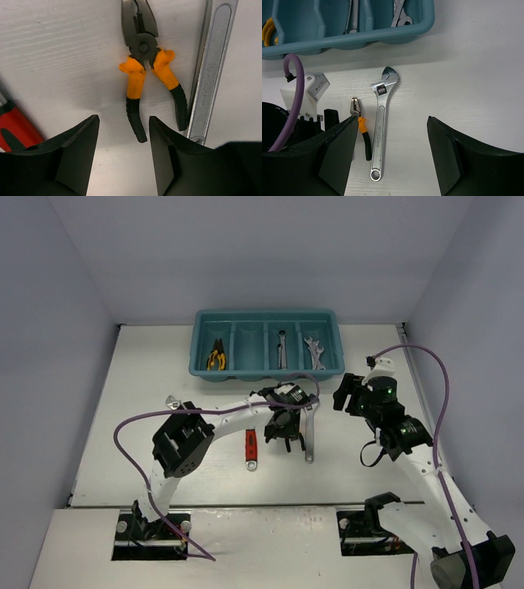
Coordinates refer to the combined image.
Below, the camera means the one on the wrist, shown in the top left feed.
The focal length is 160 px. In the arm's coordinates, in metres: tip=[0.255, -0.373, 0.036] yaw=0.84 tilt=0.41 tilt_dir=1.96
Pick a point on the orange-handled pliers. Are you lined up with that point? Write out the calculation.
Orange-handled pliers: pixel (141, 53)
Spot straight below the gripper: (121, 111)
Offset right in the image ~ 0.015 m
Offset up in the image ~ 0.060 m
Image right, in the arm's axes = (cos(yaw), sin(yaw)) = (cos(0.84), sin(0.84)) = (0.667, 0.745)
Image up, in the arm's axes = (-sin(yaw), cos(yaw)) = (-0.745, 0.667)
Move = offset right * image right + offset up * image up = 0.015 * (0.667, 0.745) + 0.060 * (-0.745, 0.667) = (-0.035, 0.051) m
Goal = tip + move = (0.255, -0.373) + (-0.035, 0.051) = (0.220, -0.322) m
Length of the move = sqrt((-0.035)**2 + 0.051**2) = 0.062 m
Lined up (within 0.02 m)? 0.062 >= 0.02, so no
